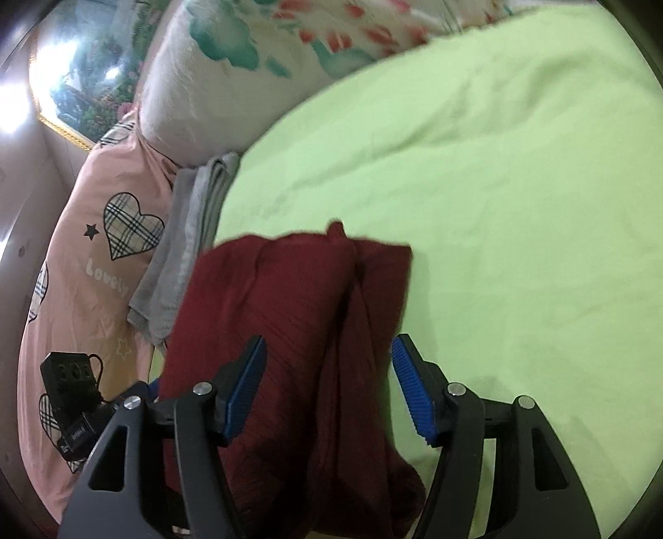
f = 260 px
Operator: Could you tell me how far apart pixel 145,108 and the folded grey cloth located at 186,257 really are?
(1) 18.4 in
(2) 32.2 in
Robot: (1) 18.4 in
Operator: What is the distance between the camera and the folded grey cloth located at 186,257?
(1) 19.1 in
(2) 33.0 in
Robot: (1) 19.1 in
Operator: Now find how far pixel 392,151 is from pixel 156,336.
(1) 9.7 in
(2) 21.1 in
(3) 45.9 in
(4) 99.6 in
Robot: (2) 21.1 in
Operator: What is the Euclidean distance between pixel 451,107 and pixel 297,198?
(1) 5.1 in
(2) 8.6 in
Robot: (2) 8.6 in
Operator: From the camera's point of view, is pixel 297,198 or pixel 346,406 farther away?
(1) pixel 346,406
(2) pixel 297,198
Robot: (2) pixel 297,198
